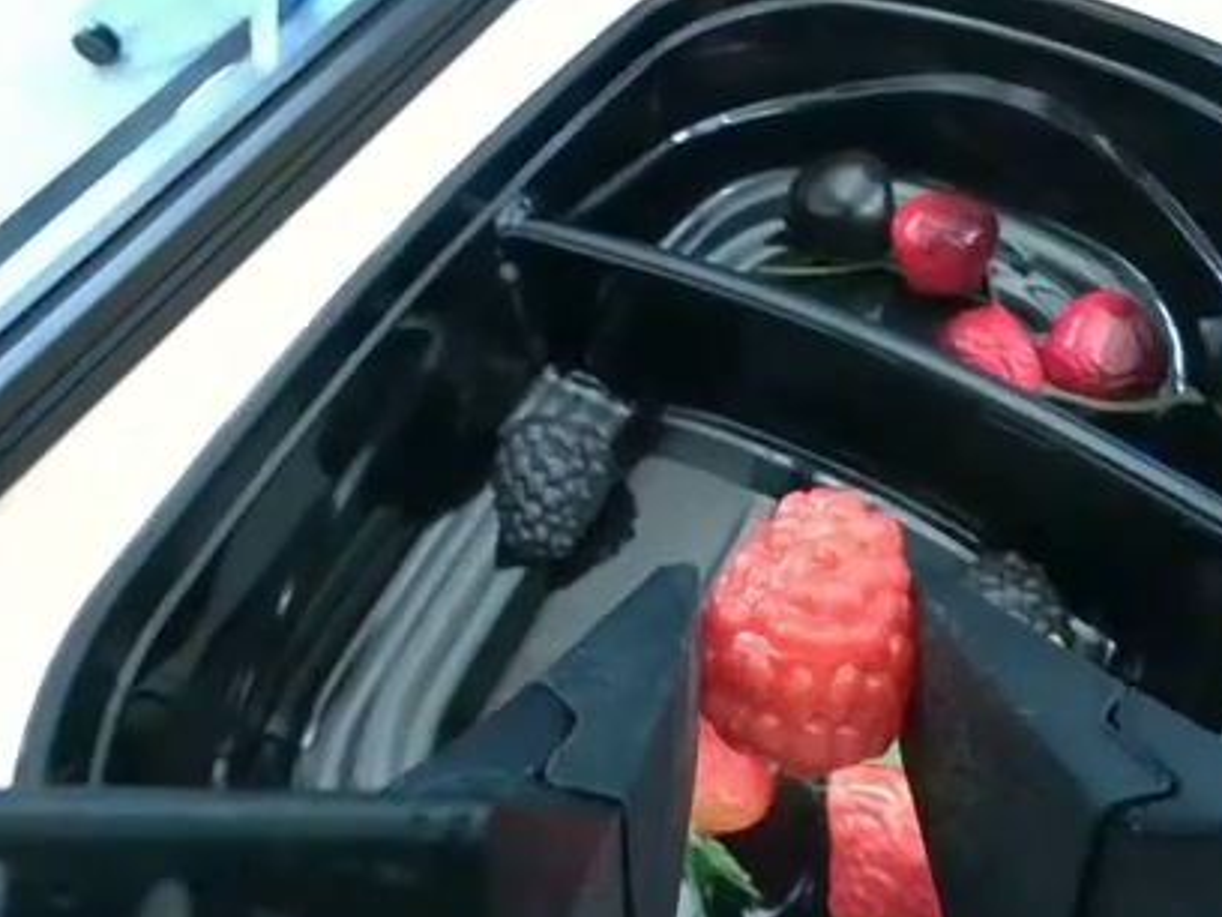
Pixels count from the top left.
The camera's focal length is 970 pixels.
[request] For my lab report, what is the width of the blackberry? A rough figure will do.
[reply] Approximately 2cm.
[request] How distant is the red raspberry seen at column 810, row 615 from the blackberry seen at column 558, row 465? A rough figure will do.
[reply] Approximately 10cm.
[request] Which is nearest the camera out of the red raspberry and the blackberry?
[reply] The red raspberry.
